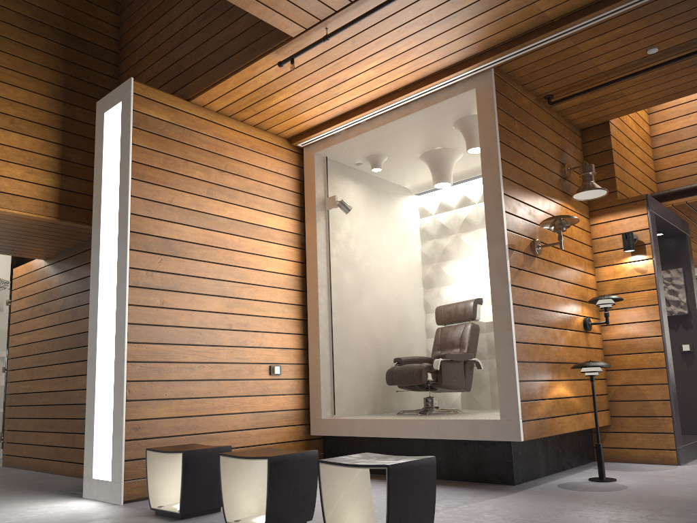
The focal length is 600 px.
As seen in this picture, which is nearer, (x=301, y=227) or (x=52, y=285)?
(x=301, y=227)

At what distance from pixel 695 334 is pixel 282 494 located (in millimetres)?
4933

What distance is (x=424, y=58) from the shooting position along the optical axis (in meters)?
4.38

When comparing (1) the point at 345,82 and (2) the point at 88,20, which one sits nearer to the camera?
(1) the point at 345,82

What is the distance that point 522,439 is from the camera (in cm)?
405

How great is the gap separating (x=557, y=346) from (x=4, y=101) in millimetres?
4905

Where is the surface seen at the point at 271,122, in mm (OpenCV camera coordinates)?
(-684, -1494, 5339)

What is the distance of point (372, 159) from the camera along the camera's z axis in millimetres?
5798

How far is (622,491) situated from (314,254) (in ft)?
10.2

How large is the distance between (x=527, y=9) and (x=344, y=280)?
9.20 feet

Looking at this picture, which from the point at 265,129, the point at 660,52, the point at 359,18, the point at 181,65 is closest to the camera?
the point at 359,18

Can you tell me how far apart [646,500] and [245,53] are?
3990 mm

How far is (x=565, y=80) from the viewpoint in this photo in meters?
4.78

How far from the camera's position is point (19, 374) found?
6.70 meters

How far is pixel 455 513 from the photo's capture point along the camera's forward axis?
339 cm

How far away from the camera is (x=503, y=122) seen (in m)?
4.50

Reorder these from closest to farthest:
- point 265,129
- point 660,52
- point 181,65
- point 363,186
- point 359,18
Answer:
point 359,18 < point 660,52 < point 181,65 < point 265,129 < point 363,186

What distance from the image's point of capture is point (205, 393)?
4.64 m

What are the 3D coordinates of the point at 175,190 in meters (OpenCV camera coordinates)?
(-1.34, -0.79, 4.69)

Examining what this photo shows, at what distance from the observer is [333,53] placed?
14.0 feet

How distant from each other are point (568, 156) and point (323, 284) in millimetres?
2488

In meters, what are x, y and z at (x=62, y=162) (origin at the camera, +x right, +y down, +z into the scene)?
(-2.50, -1.13, 5.26)

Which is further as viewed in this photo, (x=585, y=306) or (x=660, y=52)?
(x=585, y=306)
